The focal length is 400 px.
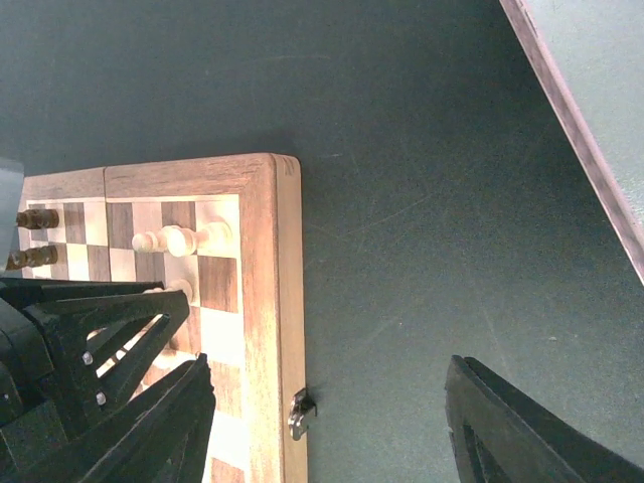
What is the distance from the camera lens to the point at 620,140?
13.7cm

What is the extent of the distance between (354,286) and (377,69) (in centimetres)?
10.5

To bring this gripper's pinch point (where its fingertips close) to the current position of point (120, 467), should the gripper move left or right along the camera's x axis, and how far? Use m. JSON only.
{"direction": "left", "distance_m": 0.031}

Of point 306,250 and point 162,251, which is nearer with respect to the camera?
point 306,250

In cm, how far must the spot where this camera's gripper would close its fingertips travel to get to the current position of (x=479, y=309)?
10.1

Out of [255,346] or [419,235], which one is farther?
[255,346]

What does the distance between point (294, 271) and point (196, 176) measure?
76 millimetres

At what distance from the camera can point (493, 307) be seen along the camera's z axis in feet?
0.551

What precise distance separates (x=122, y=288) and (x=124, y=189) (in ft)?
0.255

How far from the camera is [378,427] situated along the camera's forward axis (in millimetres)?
202

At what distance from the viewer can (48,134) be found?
34.9cm

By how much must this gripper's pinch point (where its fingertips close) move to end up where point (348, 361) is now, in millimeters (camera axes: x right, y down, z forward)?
(13, 29, 112)

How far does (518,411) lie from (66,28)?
0.404 m

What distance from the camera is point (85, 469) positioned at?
51mm

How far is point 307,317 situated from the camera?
0.218 meters

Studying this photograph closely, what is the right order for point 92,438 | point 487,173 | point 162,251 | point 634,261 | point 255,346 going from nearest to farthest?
point 92,438, point 634,261, point 487,173, point 255,346, point 162,251

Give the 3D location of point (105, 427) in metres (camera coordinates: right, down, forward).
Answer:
(-0.033, 0.029, 0.061)

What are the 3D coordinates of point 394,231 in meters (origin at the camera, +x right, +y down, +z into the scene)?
(0.037, -0.005, 0.188)

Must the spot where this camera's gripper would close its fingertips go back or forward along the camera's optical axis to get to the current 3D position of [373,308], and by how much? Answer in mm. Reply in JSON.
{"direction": "forward", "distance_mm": 102}

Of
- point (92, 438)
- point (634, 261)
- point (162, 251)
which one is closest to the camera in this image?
point (92, 438)

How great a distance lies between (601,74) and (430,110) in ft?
0.204

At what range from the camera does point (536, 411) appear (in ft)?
0.210

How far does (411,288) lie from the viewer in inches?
7.33

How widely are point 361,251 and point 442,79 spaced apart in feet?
0.282

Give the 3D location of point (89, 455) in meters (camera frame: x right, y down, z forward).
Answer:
(-0.032, 0.029, 0.054)

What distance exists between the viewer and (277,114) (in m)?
0.217

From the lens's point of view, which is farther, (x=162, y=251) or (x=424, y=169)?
(x=162, y=251)
